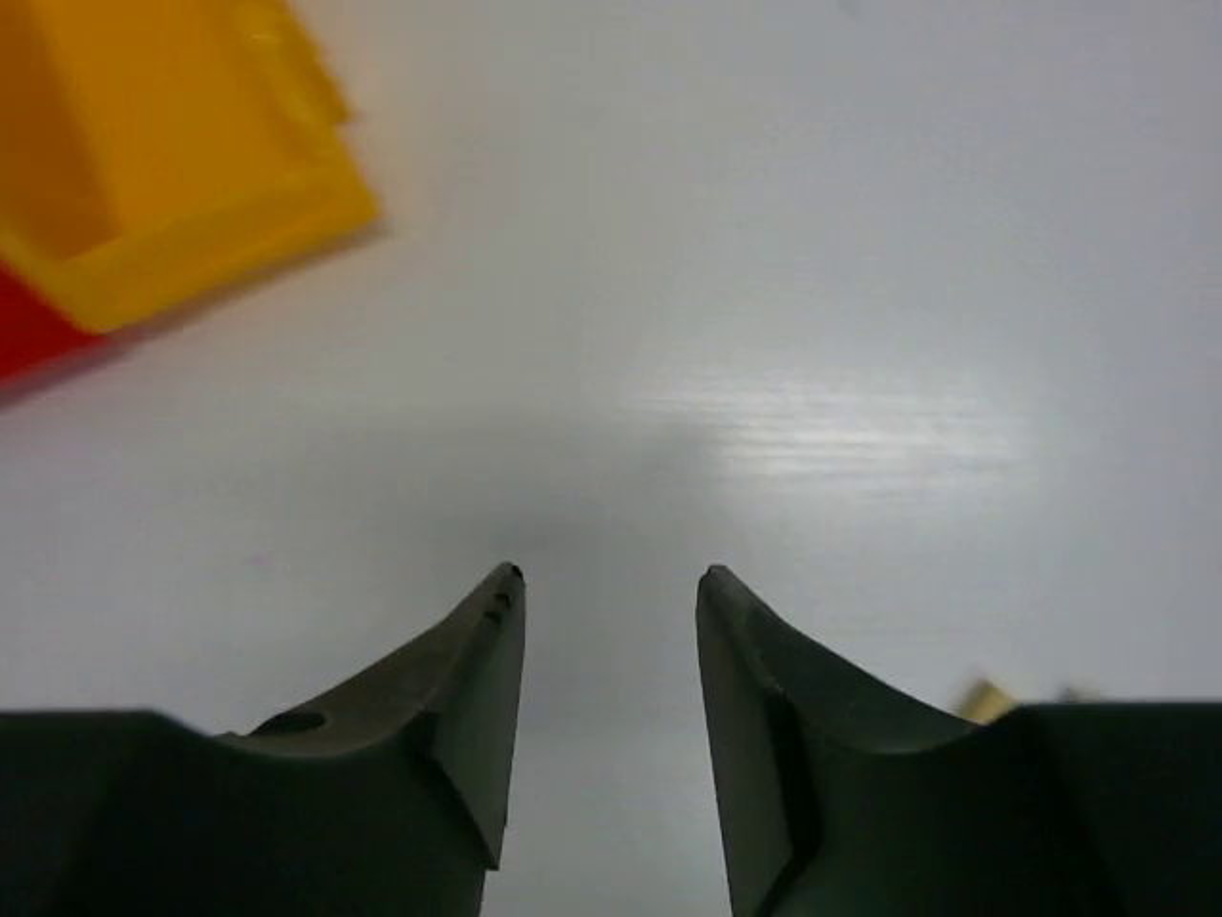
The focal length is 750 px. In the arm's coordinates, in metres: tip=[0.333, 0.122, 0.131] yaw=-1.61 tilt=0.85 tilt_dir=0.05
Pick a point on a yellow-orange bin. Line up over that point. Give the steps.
Yellow-orange bin: at (176, 161)
Where the gripper would land: (650, 526)
Offset right in the image ≈ -0.197 m
Offset up in the image ≈ 0.152 m
Image right, in the arm's axes = (cos(yaw), sin(yaw)) = (cos(-1.61), sin(-1.61)) = (-0.039, -0.999)
Image up, in the arm's axes = (-sin(yaw), cos(yaw)) = (0.999, -0.039)
Move = offset right × image right + offset up × image up = -0.197 × (-0.039, -0.999) + 0.152 × (0.999, -0.039) = (0.160, 0.191) m
Target = tip + move = (0.333, 0.122) + (0.160, 0.191) = (0.493, 0.313) m
Length of the move = √(0.160² + 0.191²) = 0.249 m
Lined up to begin with (within 0.02 m)? 0.249 ≥ 0.02, so no
